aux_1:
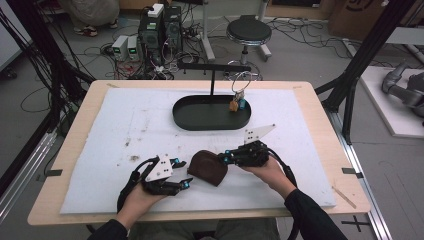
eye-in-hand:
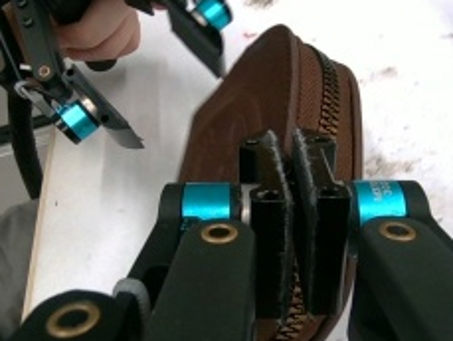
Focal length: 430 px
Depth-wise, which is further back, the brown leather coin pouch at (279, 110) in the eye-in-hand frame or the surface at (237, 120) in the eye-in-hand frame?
The surface at (237, 120) in the eye-in-hand frame.
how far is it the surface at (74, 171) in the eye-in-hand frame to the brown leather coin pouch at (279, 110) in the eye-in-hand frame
Approximately 168 mm.
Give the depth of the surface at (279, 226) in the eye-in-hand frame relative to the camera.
Approximately 86 mm.
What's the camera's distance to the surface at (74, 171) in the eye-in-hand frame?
Approximately 260 mm.
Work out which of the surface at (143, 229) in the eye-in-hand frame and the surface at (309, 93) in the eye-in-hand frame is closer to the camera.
The surface at (309, 93) in the eye-in-hand frame.
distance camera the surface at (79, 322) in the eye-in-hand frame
Approximately 60 mm.
